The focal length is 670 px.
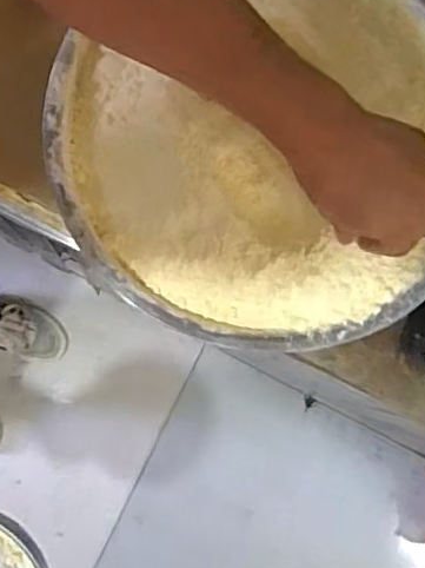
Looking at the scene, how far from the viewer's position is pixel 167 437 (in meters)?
1.441

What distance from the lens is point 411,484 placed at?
1512 millimetres

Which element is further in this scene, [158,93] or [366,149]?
[158,93]

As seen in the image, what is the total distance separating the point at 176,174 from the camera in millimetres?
515

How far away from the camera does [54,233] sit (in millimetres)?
639

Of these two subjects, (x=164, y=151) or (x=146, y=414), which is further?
(x=146, y=414)

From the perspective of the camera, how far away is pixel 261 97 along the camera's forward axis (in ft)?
1.209

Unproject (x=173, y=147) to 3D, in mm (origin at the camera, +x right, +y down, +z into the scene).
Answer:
(-30, -104, 504)

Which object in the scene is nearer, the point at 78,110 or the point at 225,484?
the point at 78,110

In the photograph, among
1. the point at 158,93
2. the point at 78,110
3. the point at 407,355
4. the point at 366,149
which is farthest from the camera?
the point at 407,355

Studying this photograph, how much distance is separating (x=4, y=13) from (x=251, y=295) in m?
0.385

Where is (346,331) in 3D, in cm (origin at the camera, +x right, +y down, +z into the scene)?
(10.4, 3.6, 55.5)

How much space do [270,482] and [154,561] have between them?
286 mm

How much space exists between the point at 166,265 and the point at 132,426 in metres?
0.942

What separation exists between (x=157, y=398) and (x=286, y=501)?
1.120 feet

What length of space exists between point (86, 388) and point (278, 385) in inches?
16.17

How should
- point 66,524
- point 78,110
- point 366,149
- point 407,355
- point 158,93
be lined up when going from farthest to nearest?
point 66,524, point 407,355, point 78,110, point 158,93, point 366,149

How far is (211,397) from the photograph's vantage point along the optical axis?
1.463 metres

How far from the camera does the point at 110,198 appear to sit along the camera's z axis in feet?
1.822

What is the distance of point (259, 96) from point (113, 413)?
3.774 feet

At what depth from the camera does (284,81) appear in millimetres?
368

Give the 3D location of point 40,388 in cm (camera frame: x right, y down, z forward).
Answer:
(-36.3, 21.8, 139.5)

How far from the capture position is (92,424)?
1.414 metres
